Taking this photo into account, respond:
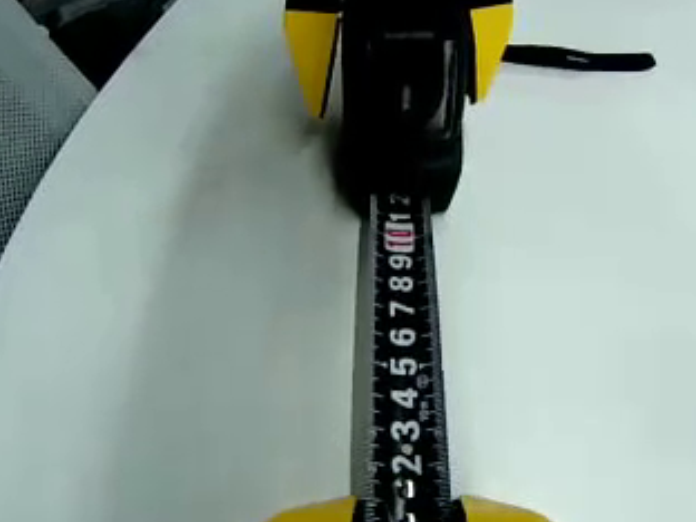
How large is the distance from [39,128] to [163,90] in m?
0.098

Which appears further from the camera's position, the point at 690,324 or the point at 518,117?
the point at 518,117

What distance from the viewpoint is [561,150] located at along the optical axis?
0.688ft

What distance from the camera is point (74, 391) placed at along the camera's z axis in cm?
16.0

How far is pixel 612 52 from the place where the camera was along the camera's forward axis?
0.268 meters

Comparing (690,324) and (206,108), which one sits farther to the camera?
(206,108)

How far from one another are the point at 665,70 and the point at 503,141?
167 mm

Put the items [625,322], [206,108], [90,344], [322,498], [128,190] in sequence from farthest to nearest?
[206,108] > [128,190] > [90,344] > [625,322] > [322,498]

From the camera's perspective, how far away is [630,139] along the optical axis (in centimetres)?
21.2

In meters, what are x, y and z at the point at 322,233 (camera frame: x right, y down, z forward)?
(-0.011, -0.011, 0.192)

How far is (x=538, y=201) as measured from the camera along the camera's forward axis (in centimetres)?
19.0

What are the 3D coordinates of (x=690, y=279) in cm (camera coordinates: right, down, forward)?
(14.1, 0.7, 15.8)

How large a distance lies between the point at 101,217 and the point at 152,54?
0.573 feet

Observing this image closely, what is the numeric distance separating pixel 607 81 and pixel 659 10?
189 millimetres

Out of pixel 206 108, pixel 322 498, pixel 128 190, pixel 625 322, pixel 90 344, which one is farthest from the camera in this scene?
pixel 206 108

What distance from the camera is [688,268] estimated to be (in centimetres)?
16.1

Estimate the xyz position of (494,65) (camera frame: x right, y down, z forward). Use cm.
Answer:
(6.0, -8.4, 18.1)

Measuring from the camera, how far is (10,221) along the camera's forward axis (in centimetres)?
24.7

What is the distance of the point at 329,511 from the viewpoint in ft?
0.317

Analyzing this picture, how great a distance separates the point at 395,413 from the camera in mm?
123

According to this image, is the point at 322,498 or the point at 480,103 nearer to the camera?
the point at 322,498

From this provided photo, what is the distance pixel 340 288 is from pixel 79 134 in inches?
8.61

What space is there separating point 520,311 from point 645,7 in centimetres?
36.5
